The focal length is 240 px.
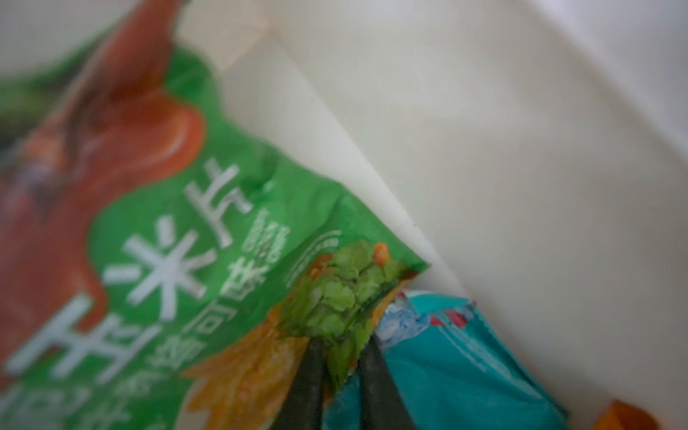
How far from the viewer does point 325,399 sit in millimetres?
82

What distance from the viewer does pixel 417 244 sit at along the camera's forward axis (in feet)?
0.312

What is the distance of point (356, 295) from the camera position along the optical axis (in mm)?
92

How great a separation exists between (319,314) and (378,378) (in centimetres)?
2.9

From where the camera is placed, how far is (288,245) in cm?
8.7

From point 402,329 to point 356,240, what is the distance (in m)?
0.036

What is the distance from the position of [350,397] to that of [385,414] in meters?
0.027

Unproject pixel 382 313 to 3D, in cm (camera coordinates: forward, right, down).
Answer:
(9.1, 1.6, 3.5)

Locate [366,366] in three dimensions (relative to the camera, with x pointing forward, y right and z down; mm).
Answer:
(77, 8, 46)

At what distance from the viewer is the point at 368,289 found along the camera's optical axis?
3.66 inches

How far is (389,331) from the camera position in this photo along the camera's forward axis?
9.1cm

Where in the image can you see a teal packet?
(446, 364)

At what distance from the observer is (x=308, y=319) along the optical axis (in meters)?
0.091

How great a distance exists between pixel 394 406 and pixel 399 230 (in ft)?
0.174

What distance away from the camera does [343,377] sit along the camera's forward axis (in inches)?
3.27

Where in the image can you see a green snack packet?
(186, 223)
